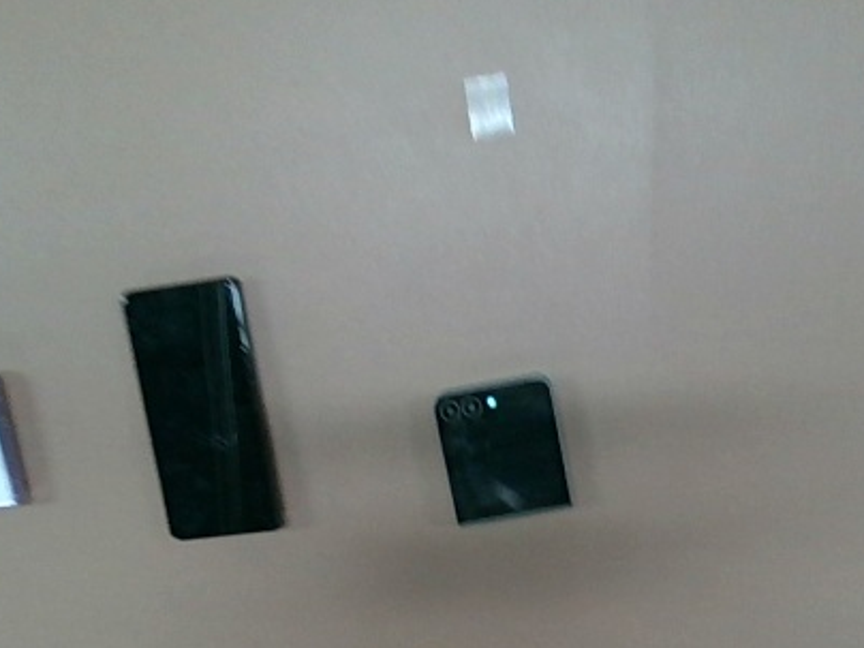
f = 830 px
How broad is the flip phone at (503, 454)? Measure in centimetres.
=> 7.1 cm
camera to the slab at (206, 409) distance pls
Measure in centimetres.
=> 50.5 cm
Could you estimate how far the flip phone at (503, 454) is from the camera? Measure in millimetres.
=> 507 mm
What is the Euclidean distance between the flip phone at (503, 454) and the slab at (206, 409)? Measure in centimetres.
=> 18.3 cm
